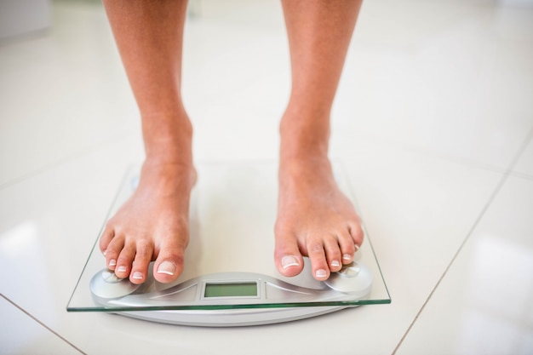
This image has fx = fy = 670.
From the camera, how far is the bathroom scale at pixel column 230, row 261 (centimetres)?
The distance from the camera to the bathroom scale at pixel column 230, row 261 is 71.7 centimetres.

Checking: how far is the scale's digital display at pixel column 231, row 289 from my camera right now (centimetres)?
In camera coordinates, the scale's digital display at pixel column 231, row 289 has a depth of 67.1 centimetres.

